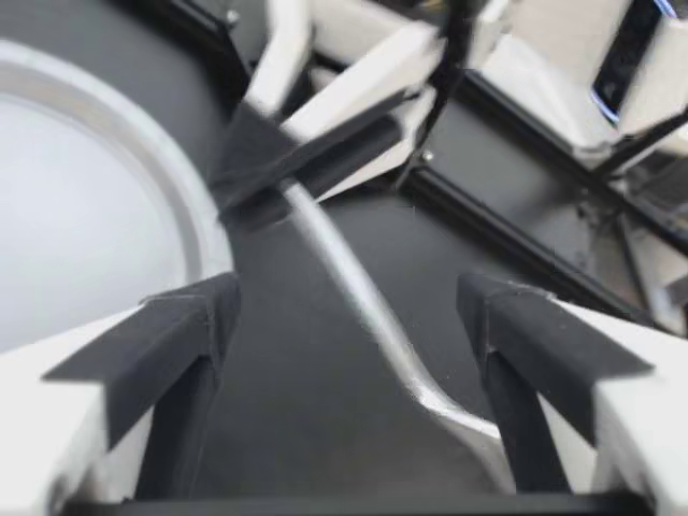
(1) Tell me the distance between the camera and the point at x=191, y=201. Answer in cm.
Solution: The point at x=191, y=201 lies at roughly 41.6 cm from the camera.
(2) Tell me the distance between the camera and the point at x=403, y=263. Answer in cm.
Solution: The point at x=403, y=263 lies at roughly 51.5 cm from the camera.
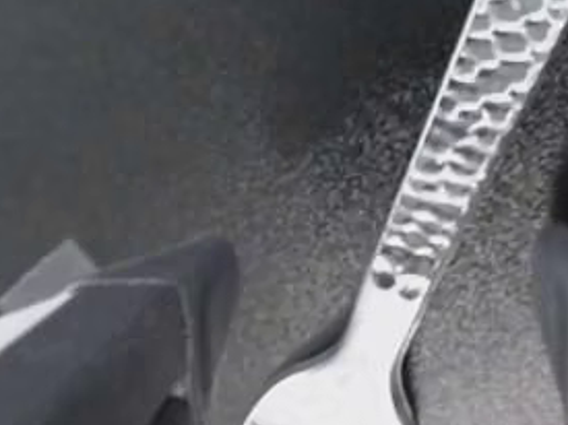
(3) Tell me the distance between the camera and the silver fork seen at x=488, y=106. Answer in cm.
Solution: The silver fork seen at x=488, y=106 lies at roughly 15.7 cm from the camera.
(4) Tell me the distance between the camera and the point at x=131, y=29. Answer in cm.
Solution: The point at x=131, y=29 lies at roughly 17.1 cm from the camera.
